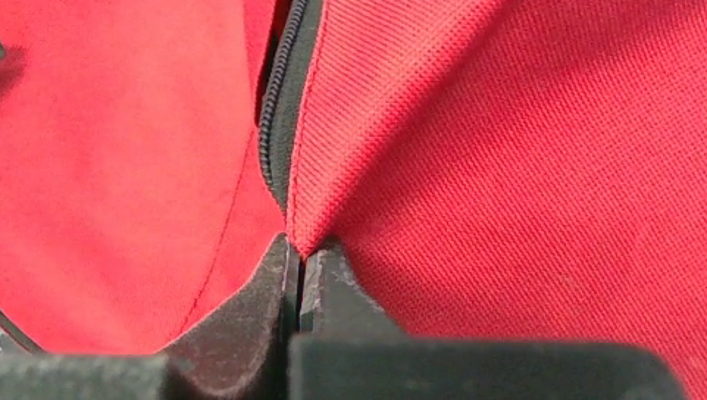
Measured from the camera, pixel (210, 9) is 250 mm away.
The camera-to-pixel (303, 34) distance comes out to 147 mm.
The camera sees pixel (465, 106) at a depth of 145 mm.
